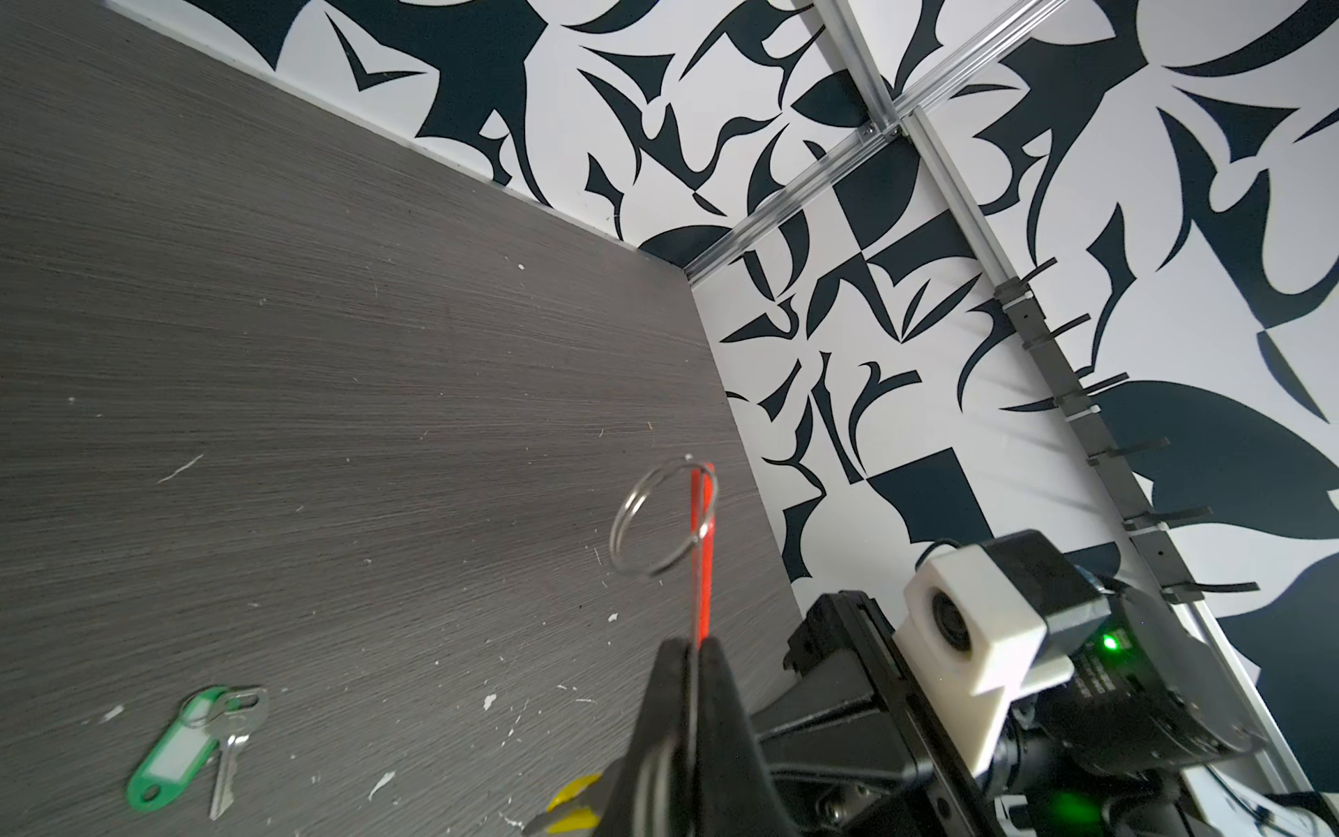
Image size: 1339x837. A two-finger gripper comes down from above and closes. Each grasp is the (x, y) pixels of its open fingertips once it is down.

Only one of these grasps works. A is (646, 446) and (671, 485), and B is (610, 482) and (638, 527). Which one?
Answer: B

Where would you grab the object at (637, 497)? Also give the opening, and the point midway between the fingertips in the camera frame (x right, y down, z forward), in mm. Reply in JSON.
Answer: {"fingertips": [[619, 473], [646, 514]], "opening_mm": 56, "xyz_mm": [-62, 103, 550]}

